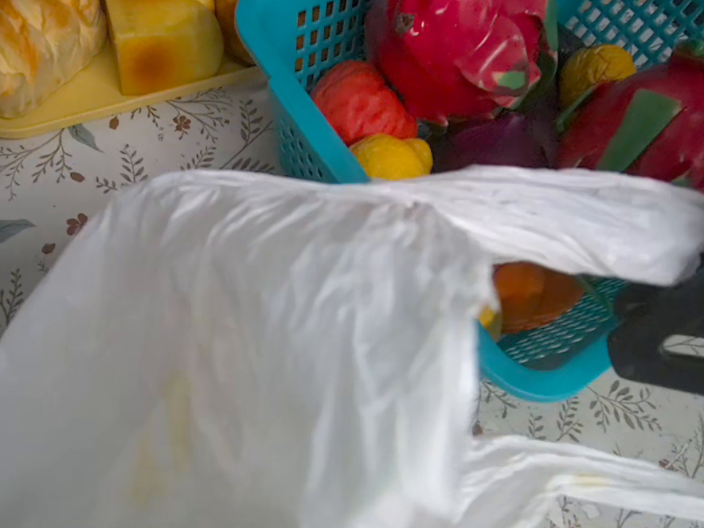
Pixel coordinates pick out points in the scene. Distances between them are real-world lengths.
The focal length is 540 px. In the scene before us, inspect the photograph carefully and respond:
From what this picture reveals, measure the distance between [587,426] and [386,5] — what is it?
0.27 metres

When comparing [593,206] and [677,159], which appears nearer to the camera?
[593,206]

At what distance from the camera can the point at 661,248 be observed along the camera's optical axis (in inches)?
7.88

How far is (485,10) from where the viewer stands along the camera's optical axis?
0.986 ft

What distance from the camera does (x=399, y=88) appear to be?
0.33m

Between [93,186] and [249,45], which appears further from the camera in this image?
[93,186]

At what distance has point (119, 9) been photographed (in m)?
0.36

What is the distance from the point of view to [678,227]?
20.3 centimetres

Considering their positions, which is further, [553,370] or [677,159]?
[677,159]

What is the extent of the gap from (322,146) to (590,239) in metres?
0.13

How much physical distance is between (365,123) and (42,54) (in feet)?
0.70

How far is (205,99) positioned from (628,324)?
0.33m

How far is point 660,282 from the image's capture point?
0.661ft

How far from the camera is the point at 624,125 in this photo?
32.7cm

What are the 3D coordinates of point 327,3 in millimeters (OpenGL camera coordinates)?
(-18, 146, -351)

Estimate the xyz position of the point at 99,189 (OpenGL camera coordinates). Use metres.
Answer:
(-0.169, 0.045, -0.345)

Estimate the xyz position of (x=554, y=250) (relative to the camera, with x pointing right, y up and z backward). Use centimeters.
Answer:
(6.5, 0.3, -18.9)

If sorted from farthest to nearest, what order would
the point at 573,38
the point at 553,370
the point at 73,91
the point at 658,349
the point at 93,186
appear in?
the point at 573,38 → the point at 73,91 → the point at 93,186 → the point at 553,370 → the point at 658,349

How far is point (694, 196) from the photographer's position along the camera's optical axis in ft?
0.69

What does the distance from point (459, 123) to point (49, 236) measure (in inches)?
10.81

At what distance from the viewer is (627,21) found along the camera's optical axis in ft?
1.60

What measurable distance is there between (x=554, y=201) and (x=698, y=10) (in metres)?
0.35

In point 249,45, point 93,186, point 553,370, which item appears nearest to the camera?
point 553,370
